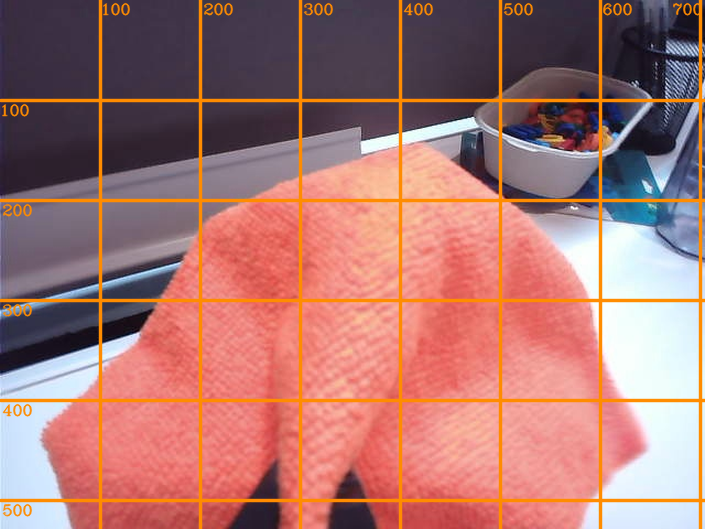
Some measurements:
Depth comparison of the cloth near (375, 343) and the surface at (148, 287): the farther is the surface at (148, 287).
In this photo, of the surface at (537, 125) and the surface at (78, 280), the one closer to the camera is the surface at (78, 280).
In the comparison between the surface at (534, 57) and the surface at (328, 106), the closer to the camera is the surface at (328, 106).
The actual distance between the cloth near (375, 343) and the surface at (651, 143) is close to 507 millimeters.
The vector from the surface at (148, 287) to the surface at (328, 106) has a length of 206 millimeters.
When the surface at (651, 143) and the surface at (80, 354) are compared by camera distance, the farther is the surface at (651, 143).
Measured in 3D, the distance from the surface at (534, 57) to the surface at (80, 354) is 471 millimeters.
